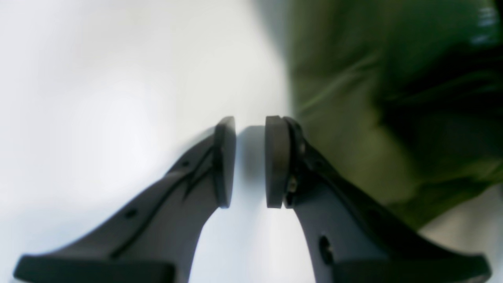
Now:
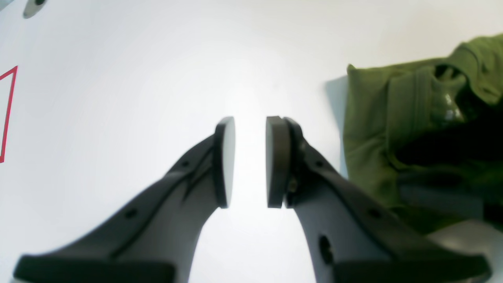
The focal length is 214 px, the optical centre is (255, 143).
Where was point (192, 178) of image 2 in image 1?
on the gripper
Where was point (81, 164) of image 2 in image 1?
out of view
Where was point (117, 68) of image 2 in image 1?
out of view
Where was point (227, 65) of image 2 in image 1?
out of view
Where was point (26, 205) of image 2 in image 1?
out of view
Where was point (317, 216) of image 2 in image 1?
on the gripper
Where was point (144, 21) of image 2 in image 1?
out of view
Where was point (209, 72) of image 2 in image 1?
out of view
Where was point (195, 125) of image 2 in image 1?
out of view
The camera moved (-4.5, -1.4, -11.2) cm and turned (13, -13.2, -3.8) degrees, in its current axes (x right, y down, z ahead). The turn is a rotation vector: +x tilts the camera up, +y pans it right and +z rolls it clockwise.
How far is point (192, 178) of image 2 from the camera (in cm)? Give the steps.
Match in image 1: it moves with the camera, so can't triangulate
Estimated depth: about 7.8 cm
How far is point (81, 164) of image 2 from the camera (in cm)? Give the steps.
Match in image 1: out of view, so can't triangulate
Estimated depth: about 27.5 cm
